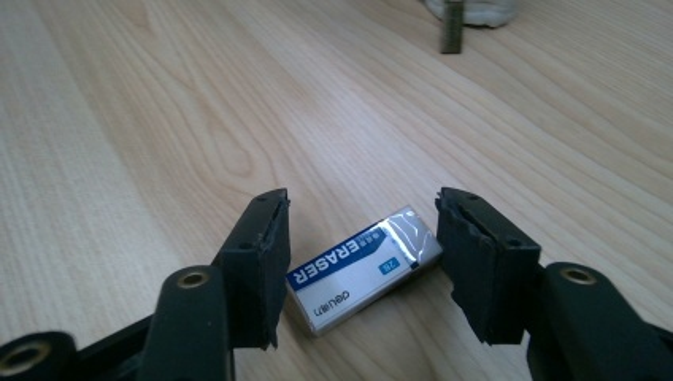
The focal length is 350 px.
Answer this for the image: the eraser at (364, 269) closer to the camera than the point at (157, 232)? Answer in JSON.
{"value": true}

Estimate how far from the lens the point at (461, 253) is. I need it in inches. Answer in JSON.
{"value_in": 3.1}

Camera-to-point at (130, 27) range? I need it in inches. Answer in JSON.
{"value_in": 6.6}

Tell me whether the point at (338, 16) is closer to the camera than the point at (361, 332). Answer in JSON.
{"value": false}

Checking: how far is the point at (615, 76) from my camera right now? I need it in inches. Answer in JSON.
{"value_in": 5.9}

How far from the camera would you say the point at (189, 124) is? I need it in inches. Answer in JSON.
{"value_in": 5.3}

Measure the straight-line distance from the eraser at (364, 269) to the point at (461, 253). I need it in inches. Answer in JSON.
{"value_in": 0.9}

